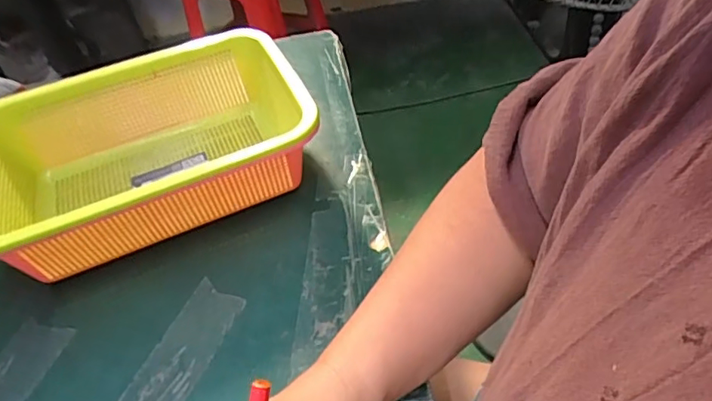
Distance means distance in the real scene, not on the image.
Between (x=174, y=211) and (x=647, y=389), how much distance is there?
14.40 inches

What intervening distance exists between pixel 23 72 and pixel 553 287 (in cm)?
191.3

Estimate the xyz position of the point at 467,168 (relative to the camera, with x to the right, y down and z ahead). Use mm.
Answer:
(76, -21, 367)

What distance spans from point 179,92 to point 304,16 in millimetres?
1387

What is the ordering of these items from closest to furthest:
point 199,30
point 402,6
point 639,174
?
1. point 639,174
2. point 199,30
3. point 402,6

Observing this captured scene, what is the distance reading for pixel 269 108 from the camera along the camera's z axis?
543 mm

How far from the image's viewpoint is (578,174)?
9.31 inches

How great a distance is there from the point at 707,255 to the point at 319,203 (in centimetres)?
33.3

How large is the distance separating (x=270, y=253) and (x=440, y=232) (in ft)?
0.497

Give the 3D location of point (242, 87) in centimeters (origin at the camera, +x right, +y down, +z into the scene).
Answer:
(-11.1, -11.2, 55.0)

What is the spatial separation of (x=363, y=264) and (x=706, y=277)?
27.2 centimetres

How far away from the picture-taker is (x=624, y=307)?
185 millimetres

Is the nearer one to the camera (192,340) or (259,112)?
(192,340)

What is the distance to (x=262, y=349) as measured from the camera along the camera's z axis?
0.380 m

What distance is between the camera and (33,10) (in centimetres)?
172.8

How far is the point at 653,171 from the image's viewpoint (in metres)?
0.190

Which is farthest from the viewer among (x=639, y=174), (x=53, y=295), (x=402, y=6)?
(x=402, y=6)

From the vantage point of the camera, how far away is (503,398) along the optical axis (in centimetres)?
22.5

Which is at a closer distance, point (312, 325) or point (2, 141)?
point (312, 325)

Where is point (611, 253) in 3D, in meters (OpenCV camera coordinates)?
(0.095, 0.020, 0.198)

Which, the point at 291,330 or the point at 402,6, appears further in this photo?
the point at 402,6

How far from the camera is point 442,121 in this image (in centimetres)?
142.9

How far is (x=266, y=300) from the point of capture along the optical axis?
409 mm
